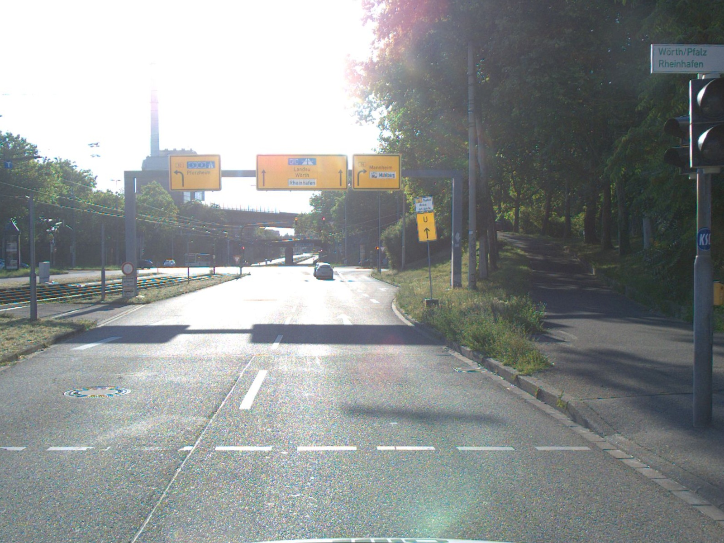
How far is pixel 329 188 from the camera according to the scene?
35.8 meters

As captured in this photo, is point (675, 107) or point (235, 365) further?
point (675, 107)

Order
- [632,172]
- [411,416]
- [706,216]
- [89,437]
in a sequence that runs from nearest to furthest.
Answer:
[89,437] < [411,416] < [632,172] < [706,216]

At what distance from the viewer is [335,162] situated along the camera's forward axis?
117ft

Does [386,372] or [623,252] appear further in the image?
[623,252]

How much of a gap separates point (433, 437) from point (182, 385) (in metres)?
4.06

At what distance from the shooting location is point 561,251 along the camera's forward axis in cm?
6172

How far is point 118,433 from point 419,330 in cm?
1219

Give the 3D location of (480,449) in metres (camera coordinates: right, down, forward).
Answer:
(1.02, 1.45, 6.30)

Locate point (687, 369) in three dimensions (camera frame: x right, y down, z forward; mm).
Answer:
(4203, 1199, 9497)

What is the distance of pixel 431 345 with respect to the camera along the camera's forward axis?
582 inches

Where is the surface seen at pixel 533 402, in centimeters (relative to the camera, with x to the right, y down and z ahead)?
(198, 144, 848)

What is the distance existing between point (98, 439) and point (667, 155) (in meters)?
12.1

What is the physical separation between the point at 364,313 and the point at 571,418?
673 inches

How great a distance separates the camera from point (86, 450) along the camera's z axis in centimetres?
596

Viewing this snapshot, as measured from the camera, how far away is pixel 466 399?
28.0 feet

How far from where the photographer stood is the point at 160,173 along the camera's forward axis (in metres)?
35.5

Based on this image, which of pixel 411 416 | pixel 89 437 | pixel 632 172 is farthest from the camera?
pixel 632 172

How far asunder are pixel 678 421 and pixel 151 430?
500 centimetres

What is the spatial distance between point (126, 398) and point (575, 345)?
7.42 m

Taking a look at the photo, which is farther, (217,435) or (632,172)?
(632,172)

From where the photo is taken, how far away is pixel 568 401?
7.90 m

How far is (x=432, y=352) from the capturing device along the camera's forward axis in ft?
44.5
